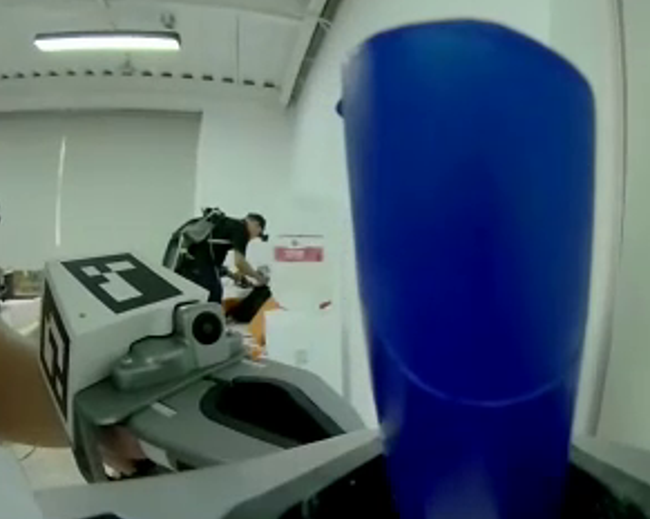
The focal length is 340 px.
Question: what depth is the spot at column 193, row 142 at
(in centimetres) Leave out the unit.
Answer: 412

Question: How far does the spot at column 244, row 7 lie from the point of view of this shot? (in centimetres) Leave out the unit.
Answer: 223

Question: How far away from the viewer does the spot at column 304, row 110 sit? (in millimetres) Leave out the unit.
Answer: 3288

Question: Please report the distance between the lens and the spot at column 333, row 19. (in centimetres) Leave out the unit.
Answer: 224

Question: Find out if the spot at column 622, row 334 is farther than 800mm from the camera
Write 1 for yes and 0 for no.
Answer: 0

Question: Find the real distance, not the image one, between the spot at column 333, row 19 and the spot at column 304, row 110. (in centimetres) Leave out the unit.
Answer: 111

